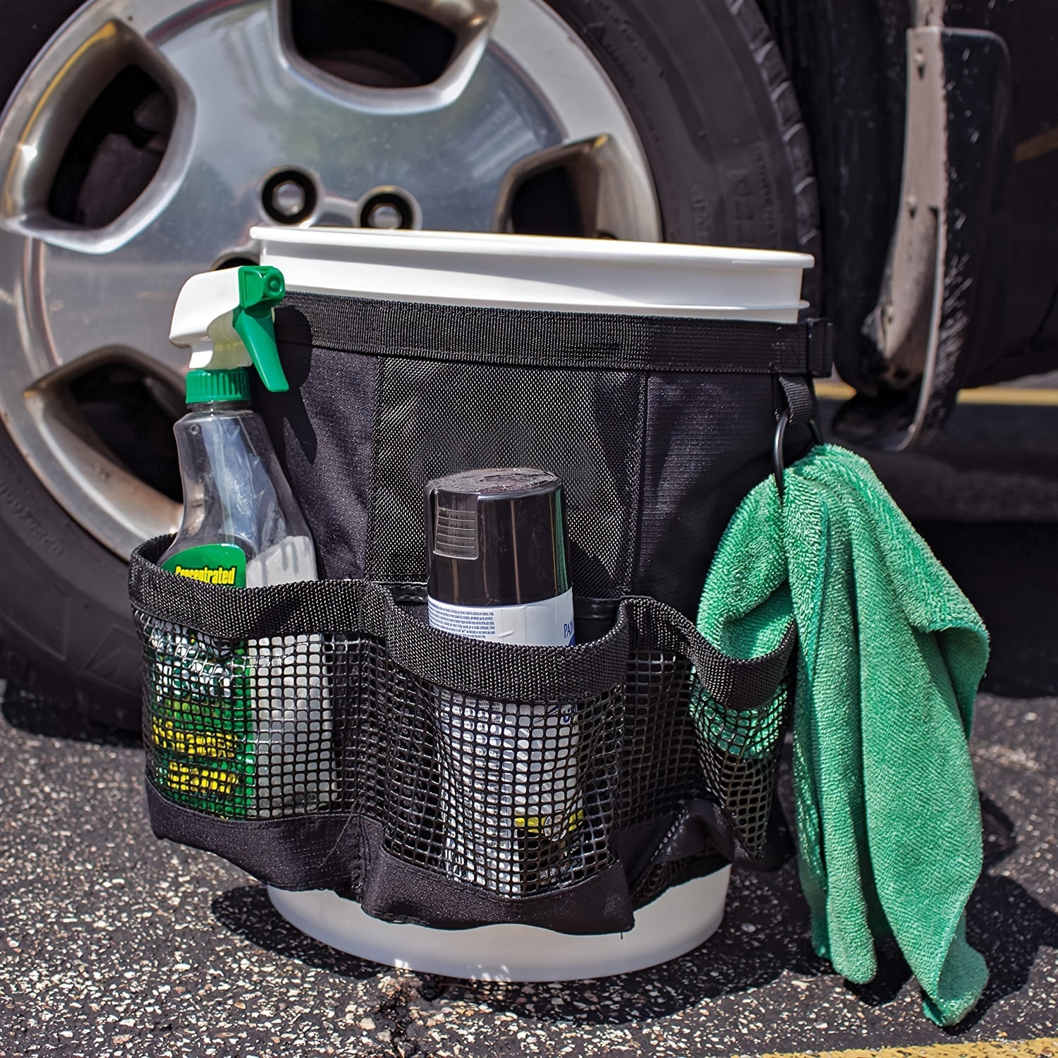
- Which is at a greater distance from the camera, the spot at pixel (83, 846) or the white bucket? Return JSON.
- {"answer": "spot at pixel (83, 846)"}
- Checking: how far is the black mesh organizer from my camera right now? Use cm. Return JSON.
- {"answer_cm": 88.0}
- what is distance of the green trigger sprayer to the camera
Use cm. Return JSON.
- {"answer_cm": 95.5}
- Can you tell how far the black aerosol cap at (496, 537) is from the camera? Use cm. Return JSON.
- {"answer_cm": 86.6}
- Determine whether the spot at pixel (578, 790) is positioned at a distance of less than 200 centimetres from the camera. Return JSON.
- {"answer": true}
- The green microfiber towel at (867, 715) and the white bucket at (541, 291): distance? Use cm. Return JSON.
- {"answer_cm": 27.2}
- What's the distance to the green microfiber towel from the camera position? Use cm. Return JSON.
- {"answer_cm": 93.0}
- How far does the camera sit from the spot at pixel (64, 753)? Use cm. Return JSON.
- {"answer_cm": 120.0}
